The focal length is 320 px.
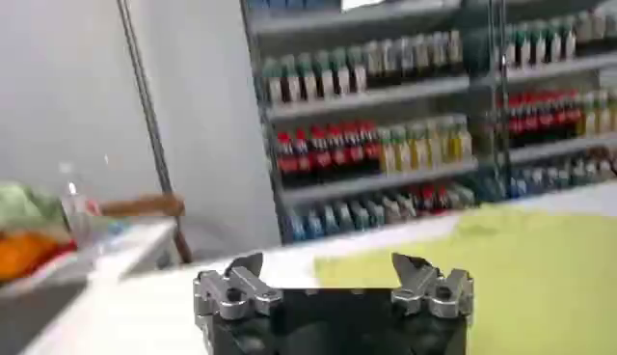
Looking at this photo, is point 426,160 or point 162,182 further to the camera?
point 162,182

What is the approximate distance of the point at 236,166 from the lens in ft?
6.147

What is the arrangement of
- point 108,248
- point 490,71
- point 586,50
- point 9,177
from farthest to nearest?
point 9,177
point 586,50
point 490,71
point 108,248

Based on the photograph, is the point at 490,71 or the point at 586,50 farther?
the point at 586,50

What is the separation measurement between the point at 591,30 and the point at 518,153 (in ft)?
2.089

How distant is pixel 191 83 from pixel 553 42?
5.704 ft

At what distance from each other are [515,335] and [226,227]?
6.000 ft

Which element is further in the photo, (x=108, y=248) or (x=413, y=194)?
(x=413, y=194)

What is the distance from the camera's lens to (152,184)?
1.848 metres

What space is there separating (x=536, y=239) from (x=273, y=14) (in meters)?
1.150

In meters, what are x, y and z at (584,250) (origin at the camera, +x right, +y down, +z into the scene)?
(0.358, 0.089, 0.411)

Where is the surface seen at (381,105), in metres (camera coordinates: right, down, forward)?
(0.311, -0.329, 1.378)

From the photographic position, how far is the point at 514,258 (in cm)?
41.4

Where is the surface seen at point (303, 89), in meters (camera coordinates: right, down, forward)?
(-0.025, -0.373, 1.287)

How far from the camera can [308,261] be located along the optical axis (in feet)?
1.546

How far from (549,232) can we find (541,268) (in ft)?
0.363

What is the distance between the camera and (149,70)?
1.704 m

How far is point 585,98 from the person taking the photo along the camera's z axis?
4.670ft

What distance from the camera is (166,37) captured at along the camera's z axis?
5.474 feet

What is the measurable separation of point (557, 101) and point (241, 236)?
1768 millimetres

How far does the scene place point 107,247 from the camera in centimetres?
61.1

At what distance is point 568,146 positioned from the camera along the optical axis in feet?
4.634

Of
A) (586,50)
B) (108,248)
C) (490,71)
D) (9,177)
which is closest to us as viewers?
(108,248)
